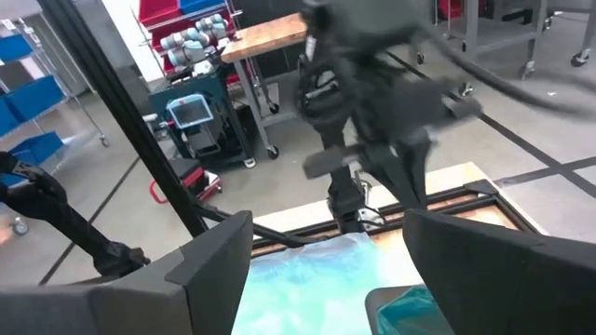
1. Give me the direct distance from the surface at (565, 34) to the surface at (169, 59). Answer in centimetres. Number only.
410.6
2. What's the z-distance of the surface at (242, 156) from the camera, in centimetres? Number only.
278.4
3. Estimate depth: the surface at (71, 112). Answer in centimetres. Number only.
494.2
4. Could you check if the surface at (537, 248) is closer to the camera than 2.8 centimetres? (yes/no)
No.
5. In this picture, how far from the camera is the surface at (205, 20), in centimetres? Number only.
315.2
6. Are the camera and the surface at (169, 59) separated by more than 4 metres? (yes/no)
No.
